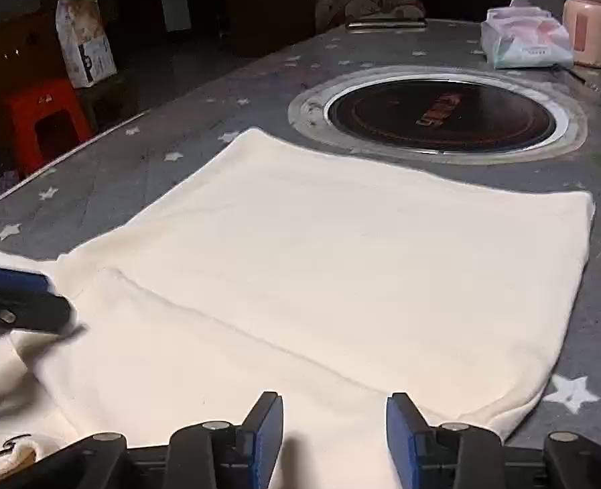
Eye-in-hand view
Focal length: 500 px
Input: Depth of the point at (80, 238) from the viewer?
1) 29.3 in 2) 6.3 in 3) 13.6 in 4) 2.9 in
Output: 3
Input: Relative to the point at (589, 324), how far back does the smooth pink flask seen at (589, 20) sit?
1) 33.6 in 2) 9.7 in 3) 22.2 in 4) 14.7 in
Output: 4
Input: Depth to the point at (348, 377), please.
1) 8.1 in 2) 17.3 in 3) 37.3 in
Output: 1
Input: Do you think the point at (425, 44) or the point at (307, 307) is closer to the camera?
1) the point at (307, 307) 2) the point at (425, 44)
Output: 1
